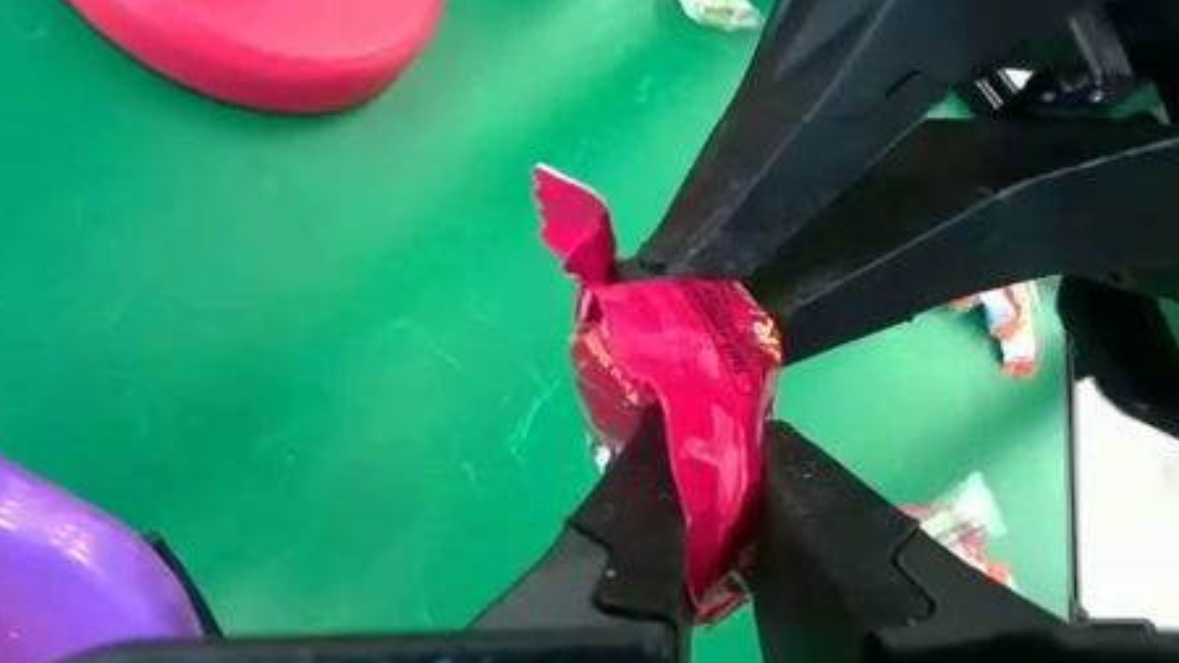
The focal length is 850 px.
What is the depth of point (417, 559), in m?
0.292
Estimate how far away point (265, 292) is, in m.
0.285
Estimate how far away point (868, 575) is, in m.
0.066
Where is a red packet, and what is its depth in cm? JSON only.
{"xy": [672, 339], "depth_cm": 10.4}
